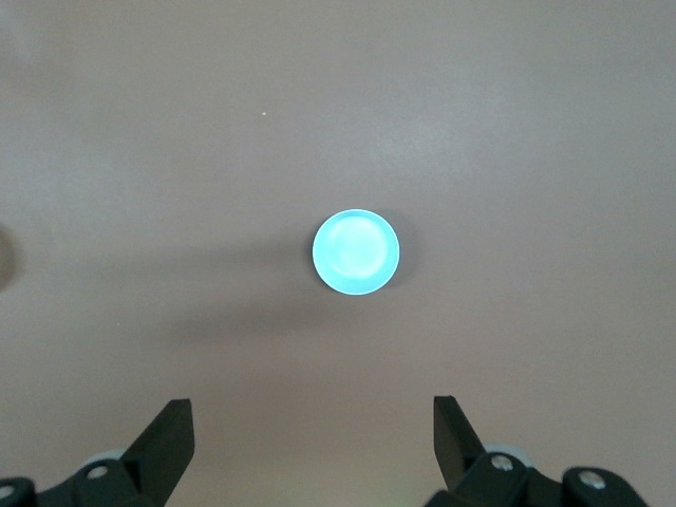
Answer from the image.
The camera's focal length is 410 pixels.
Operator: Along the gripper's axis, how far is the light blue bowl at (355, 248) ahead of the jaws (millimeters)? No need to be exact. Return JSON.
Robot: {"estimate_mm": 446}
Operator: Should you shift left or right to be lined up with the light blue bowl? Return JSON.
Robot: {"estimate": "right"}
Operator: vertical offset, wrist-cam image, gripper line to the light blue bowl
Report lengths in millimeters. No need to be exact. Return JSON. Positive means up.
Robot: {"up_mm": 18}
